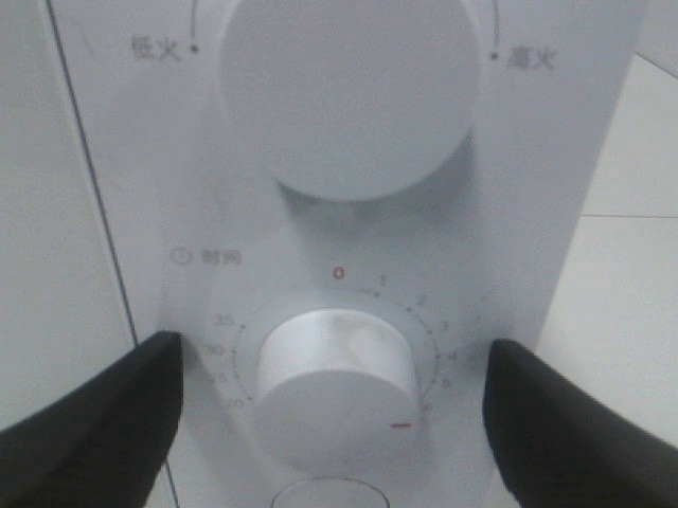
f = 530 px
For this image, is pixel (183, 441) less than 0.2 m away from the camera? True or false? true
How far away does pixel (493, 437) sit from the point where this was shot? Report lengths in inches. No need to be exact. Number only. 5
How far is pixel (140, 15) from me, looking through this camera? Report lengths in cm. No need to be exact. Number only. 8
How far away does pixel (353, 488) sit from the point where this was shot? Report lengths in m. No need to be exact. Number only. 0.15
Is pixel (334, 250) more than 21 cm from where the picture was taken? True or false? false
